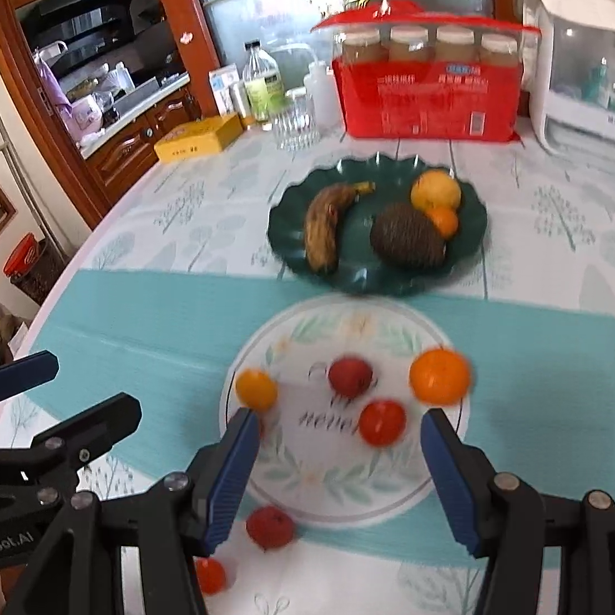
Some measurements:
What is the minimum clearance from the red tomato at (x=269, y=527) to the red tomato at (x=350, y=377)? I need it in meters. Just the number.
0.10

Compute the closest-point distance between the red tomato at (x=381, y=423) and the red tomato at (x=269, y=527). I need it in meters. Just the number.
0.08

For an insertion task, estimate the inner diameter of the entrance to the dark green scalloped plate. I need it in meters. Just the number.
0.23

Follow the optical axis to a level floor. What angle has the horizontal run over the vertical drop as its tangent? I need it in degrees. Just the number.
40

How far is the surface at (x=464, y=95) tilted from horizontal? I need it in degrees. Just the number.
84

